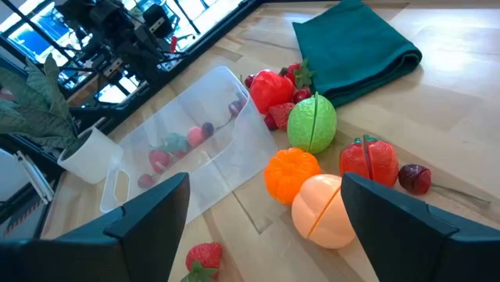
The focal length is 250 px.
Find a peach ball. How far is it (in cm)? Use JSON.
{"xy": [328, 211], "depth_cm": 17.0}
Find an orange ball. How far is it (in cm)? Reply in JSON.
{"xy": [291, 174], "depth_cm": 22.3}
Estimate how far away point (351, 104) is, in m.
0.285
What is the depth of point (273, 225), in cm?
23.6
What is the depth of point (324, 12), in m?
0.443
